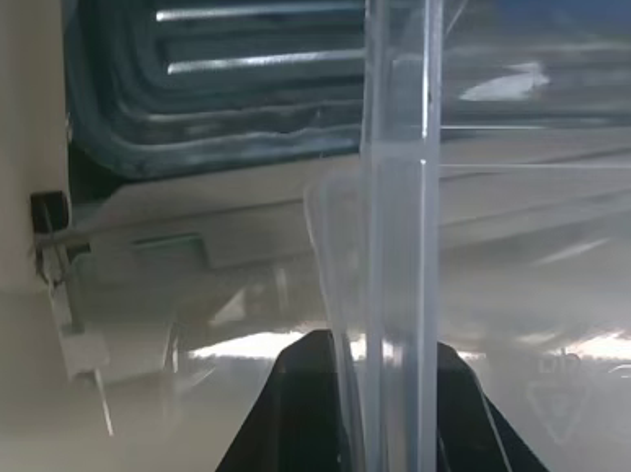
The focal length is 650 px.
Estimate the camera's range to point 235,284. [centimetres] It's 14.4 cm away.
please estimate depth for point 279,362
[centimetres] Estimated at 7.8 cm.
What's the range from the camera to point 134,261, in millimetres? Roughly 142 mm.
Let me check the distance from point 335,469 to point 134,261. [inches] Around 3.6 in.
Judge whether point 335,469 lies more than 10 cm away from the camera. No
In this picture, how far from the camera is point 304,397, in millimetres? Point 304,397 sits about 71 mm away.
